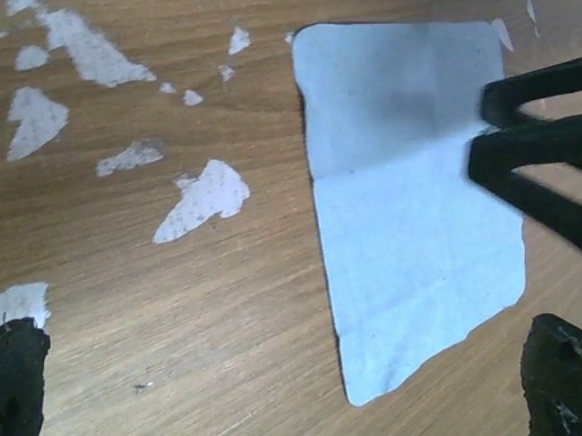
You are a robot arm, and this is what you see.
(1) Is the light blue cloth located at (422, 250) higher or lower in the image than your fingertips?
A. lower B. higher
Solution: B
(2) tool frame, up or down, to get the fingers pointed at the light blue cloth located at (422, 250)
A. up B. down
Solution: B
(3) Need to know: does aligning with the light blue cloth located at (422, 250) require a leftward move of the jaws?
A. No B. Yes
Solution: A
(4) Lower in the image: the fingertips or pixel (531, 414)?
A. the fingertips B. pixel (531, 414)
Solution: B
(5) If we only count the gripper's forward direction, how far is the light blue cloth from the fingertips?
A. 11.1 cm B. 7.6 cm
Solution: A
